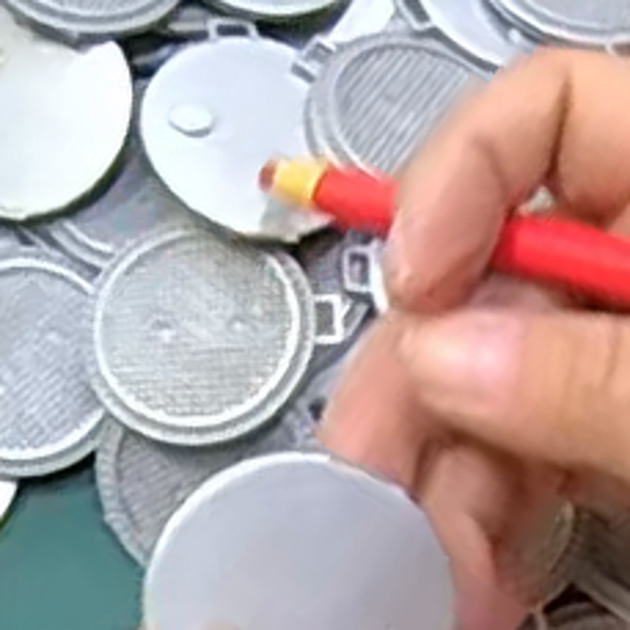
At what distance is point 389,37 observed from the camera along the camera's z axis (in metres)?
0.306

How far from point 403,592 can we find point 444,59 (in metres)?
0.117

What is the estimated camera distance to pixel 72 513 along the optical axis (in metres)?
0.295

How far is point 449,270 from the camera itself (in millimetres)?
232

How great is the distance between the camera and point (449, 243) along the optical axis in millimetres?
230

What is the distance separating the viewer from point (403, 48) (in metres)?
0.305

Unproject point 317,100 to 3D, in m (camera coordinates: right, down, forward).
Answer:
(0.001, -0.039, 0.297)

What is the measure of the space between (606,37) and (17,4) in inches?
4.31

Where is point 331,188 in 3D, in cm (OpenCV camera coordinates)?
(0.3, -2.0, 25.8)

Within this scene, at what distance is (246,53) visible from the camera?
0.978ft

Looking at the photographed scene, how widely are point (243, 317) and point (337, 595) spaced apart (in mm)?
72

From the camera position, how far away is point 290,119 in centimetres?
29.3

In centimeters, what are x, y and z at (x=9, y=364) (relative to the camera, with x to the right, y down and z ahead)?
(-5.5, 0.9, 29.4)

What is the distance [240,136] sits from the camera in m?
0.287

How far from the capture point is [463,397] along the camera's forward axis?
229mm
